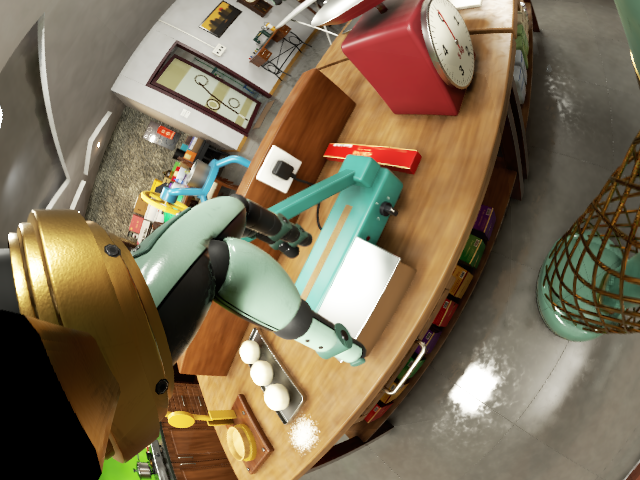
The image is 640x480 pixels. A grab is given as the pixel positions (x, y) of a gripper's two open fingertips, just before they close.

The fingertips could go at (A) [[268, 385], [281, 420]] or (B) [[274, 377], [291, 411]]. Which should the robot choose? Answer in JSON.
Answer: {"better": "B", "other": "slips"}

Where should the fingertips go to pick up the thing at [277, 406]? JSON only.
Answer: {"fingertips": [[275, 380], [288, 411]]}

